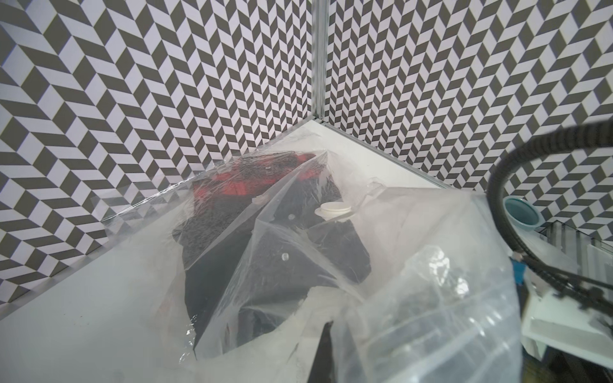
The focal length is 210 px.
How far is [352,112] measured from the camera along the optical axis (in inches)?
25.61

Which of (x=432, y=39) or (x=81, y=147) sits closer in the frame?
(x=81, y=147)

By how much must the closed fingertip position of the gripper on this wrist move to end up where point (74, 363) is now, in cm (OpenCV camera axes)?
(-33.0, 15.8, 19.3)

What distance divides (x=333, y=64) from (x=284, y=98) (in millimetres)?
164

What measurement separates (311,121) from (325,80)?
11.7 centimetres

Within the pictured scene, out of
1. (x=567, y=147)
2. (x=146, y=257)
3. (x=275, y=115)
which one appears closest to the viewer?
(x=567, y=147)

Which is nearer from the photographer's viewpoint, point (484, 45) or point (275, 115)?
point (484, 45)

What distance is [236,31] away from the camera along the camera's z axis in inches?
16.34

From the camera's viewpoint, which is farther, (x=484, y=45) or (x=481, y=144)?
(x=481, y=144)

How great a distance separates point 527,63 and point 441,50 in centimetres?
14.6

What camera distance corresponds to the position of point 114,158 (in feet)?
1.196

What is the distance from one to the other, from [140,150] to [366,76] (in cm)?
52.9

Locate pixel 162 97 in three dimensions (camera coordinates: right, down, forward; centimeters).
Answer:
(-27.2, -16.7, 37.7)

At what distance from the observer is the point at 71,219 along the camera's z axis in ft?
1.170

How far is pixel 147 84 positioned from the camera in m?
0.351

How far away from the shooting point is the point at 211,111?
0.455m

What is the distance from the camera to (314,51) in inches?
22.89

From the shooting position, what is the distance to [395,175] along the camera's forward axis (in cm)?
55.6

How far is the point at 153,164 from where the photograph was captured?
1.366 ft

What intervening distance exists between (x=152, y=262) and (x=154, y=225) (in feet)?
0.252

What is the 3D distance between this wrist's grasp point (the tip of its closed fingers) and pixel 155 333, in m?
0.352

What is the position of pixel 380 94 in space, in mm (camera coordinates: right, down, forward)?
(168, -259, 568)

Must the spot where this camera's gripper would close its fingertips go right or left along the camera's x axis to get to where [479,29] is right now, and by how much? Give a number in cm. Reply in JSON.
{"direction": "right", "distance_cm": 29.2}

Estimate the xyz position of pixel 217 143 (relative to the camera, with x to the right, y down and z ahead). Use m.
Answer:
(-0.232, -0.121, 0.501)

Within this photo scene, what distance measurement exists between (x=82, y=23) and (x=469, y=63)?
0.618 metres

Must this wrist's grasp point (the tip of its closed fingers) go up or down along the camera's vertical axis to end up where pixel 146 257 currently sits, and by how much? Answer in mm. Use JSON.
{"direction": "down", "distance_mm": 50}

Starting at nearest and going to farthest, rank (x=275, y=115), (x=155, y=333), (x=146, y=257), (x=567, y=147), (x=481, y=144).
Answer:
(x=567, y=147)
(x=155, y=333)
(x=146, y=257)
(x=481, y=144)
(x=275, y=115)
